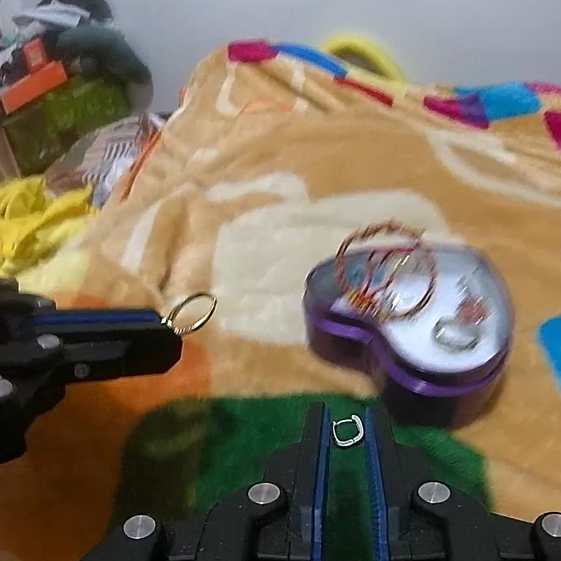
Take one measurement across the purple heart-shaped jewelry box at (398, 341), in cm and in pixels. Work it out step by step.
Real span ≈ 9.1 cm
Endpoints: (315, 352), (513, 326)
Span in pixels = √((513 - 315)² + (352 - 326)²) = 200 px
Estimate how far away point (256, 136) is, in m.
0.355
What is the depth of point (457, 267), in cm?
20.2
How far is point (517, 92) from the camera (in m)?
0.565
